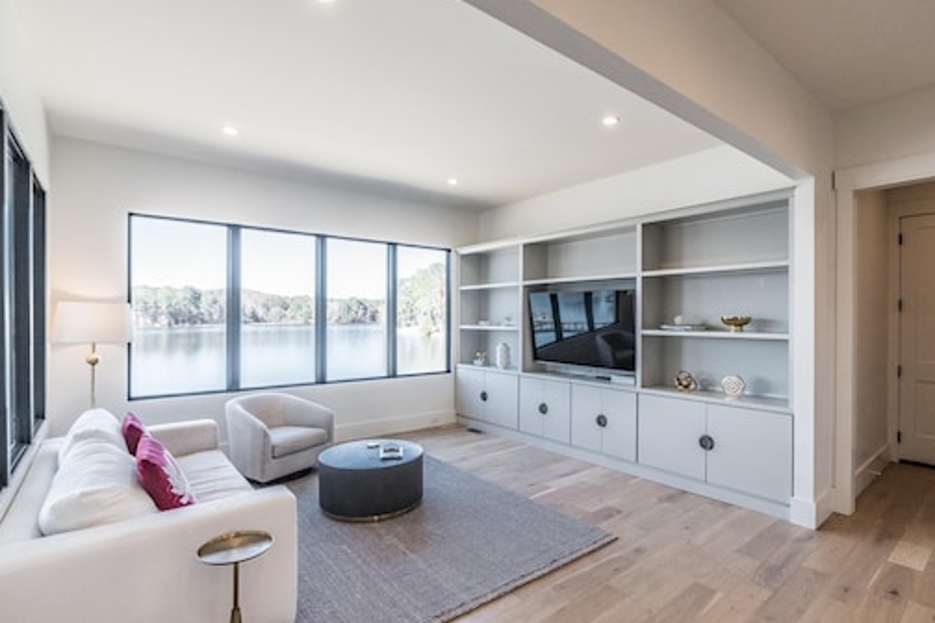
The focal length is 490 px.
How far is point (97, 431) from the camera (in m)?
2.639
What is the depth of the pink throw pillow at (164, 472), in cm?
208.2
